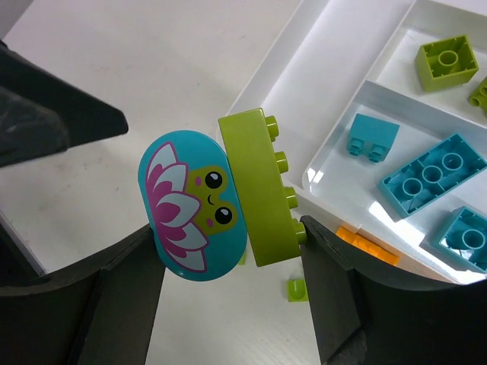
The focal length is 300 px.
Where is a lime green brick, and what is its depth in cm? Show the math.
Position in the image: (447, 64)
Endpoints: (440, 40), (452, 86)
Apparent size = √((452 − 440)² + (86 − 40)²) = 48 px
True size ≈ 3.6 cm
Depth = focal length × true size / apparent size = 300 × 3.6 / 48 = 22.5 cm
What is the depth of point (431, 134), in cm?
23.6
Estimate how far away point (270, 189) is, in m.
0.122
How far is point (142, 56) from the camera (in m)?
0.348
